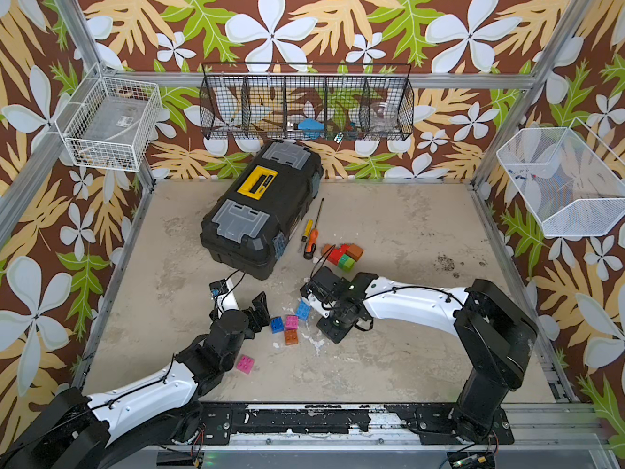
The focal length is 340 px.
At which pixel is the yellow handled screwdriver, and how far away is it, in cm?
(309, 226), 109.2 cm
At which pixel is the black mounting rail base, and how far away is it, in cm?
(222, 424), 75.5 cm
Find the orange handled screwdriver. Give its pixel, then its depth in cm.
(312, 239), 106.0 cm
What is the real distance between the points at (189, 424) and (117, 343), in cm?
34.1
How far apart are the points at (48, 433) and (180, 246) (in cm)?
65.6
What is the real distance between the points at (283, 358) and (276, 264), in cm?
26.5
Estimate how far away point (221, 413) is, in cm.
77.1
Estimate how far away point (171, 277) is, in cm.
99.0
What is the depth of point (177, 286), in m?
0.973
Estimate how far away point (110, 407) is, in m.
0.474
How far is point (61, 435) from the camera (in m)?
0.470
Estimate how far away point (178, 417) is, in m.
0.623
